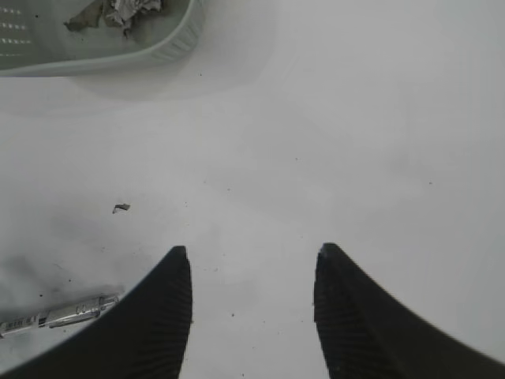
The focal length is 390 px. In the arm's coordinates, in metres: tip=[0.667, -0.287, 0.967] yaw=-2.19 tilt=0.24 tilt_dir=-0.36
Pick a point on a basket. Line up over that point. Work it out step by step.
Basket: pixel (37, 45)
Where the gripper would land: (260, 162)
Gap right in the picture ≈ -0.161 m
Gap up in the picture ≈ 0.084 m
Picture right, in the arm's axes = (cos(yaw), sin(yaw)) = (cos(-2.19), sin(-2.19)) = (-0.580, -0.814)
Picture up, in the arm's axes = (-sin(yaw), cos(yaw)) = (0.814, -0.580)
Move = gap right × picture right + gap up × picture up = -0.161 × (-0.580, -0.814) + 0.084 × (0.814, -0.580) = (0.162, 0.082) m
Goal = tip + move = (0.667, -0.287) + (0.162, 0.082) = (0.829, -0.205) m
Distance to move = √(0.162² + 0.082²) = 0.182 m
Lined up already (within 0.02 m)? 0.182 ≥ 0.02, so no
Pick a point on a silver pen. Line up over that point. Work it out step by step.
Silver pen: pixel (87, 309)
Where the gripper would land: (260, 162)
Gap right in the picture ≈ -0.133 m
Gap up in the picture ≈ -0.113 m
Picture right, in the arm's axes = (cos(yaw), sin(yaw)) = (cos(-2.19), sin(-2.19)) = (-0.580, -0.814)
Picture up, in the arm's axes = (-sin(yaw), cos(yaw)) = (0.814, -0.580)
Move = gap right × picture right + gap up × picture up = -0.133 × (-0.580, -0.814) + (-0.113) × (0.814, -0.580) = (-0.015, 0.174) m
Goal = tip + move = (0.667, -0.287) + (-0.015, 0.174) = (0.652, -0.113) m
Distance to move = √((-0.015)² + 0.174²) = 0.175 m
Lined up already (within 0.02 m)? 0.175 ≥ 0.02, so no
